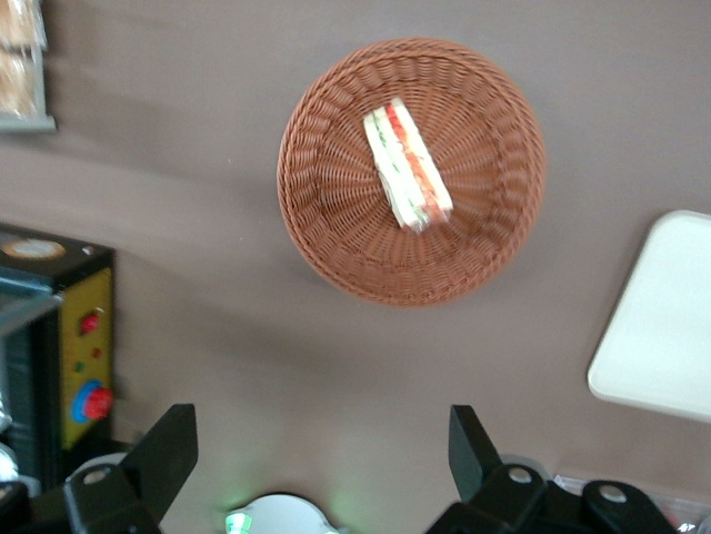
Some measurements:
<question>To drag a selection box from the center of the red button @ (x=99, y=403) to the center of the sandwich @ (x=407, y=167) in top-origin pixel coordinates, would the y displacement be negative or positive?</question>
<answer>negative</answer>
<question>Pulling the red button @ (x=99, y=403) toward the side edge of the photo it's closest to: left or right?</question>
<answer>left</answer>
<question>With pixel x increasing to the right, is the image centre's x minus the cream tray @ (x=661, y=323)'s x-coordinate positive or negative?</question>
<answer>negative</answer>
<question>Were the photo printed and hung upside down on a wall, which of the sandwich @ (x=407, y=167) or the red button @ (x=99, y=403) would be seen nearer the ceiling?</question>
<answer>the red button</answer>
